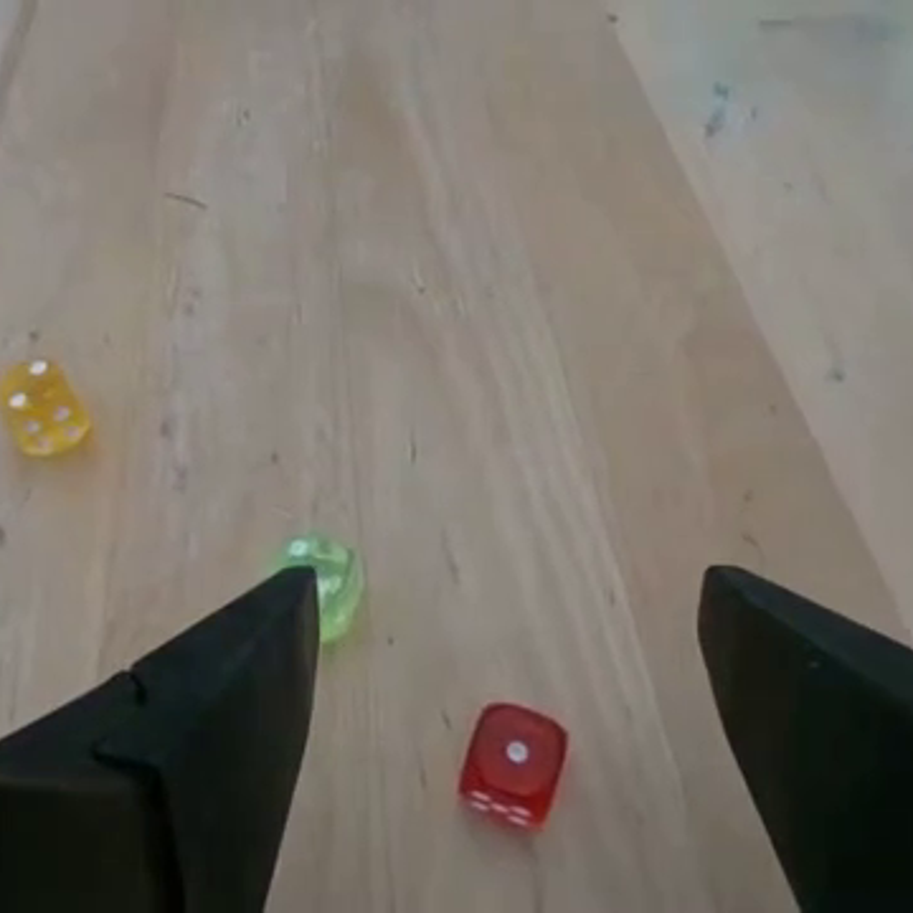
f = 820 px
> Suppose the photo is turned upside down. Does the small red die at (x=516, y=764) end up nearer the bottom than the small yellow die at (x=41, y=404)?
No.
> If this photo were printed on thin paper and viewed through the back against a light, would the small red die at (x=516, y=764) appear to the right or left of the small yellow die at (x=41, y=404)?
Left.
> Scanning the photo from right to left, which object comes up first: the small yellow die at (x=41, y=404) or the small red die at (x=516, y=764)?
The small red die.
